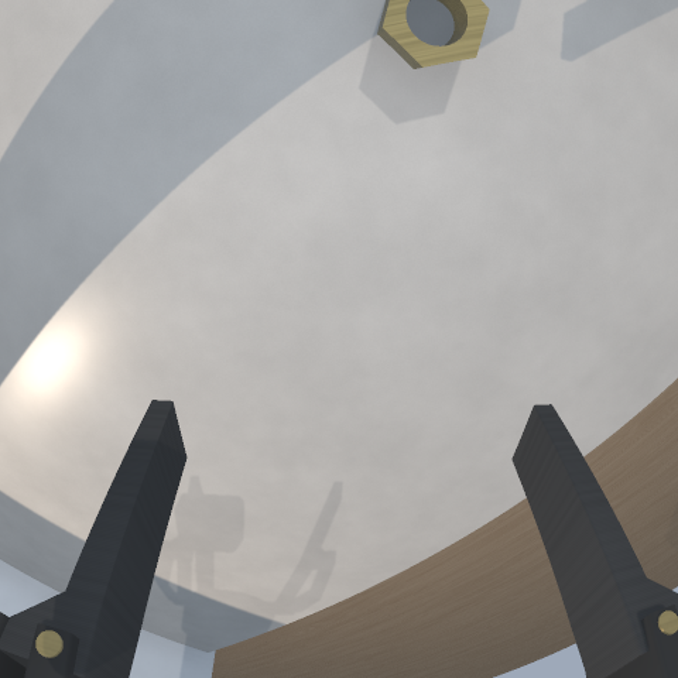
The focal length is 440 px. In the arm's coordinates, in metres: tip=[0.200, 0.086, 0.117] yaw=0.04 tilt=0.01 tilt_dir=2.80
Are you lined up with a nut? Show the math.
Nut: at (423, 54)
Going straight down, the gripper lands at: (343, 251)
Gap right in the picture ≈ 0.026 m
Gap up in the picture ≈ 0.093 m
Picture right, in the arm's axes = (cos(yaw), sin(yaw)) = (cos(0.04), sin(0.04)) = (0.999, 0.040)
Picture up, in the arm's axes = (-sin(yaw), cos(yaw)) = (-0.040, 0.999)
Move = gap right × picture right + gap up × picture up = 0.026 × (0.999, 0.040) + 0.093 × (-0.040, 0.999) = (0.022, 0.094) m
Goal = tip + move = (0.200, 0.086) + (0.022, 0.094) = (0.222, 0.180) m
Distance to move = √(0.022² + 0.094²) = 0.097 m
Lined up (within 0.02 m)? 0.097 ≥ 0.02, so no
